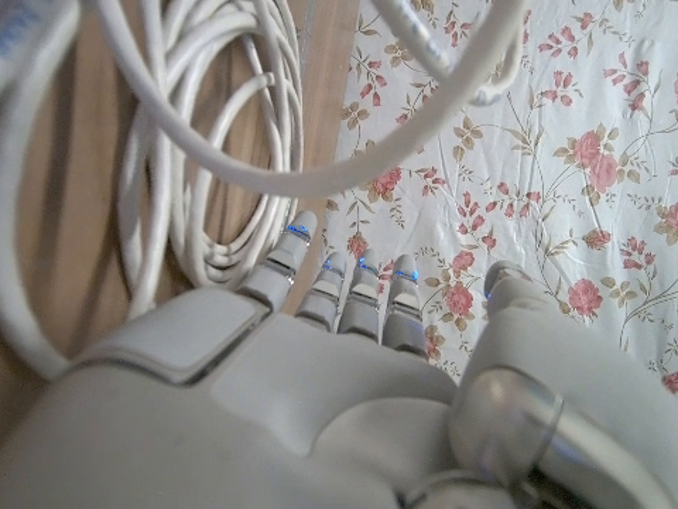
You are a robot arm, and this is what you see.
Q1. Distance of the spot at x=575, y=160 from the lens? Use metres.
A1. 0.515 metres

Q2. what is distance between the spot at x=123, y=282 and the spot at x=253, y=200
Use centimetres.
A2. 11.2 centimetres

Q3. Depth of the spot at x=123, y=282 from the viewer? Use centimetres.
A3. 11.4 centimetres

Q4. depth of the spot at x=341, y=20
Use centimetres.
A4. 41.0 centimetres

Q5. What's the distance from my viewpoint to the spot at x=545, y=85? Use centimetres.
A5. 51.7 centimetres

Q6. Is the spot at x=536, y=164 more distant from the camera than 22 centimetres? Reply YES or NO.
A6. YES

